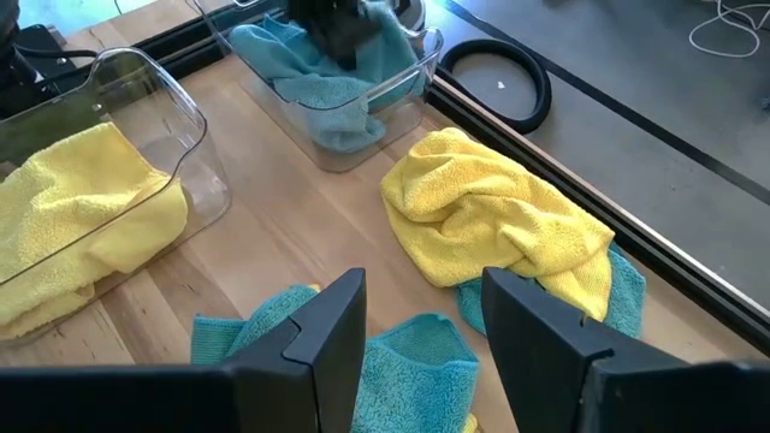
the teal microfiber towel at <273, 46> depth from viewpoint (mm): 397
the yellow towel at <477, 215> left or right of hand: right
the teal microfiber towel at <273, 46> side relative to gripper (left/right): left
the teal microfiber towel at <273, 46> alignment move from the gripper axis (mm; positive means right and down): [-133, -80]
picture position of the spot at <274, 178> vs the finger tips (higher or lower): higher
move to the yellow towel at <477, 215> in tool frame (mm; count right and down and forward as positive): [68, 72, 246]
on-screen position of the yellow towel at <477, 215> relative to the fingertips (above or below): above
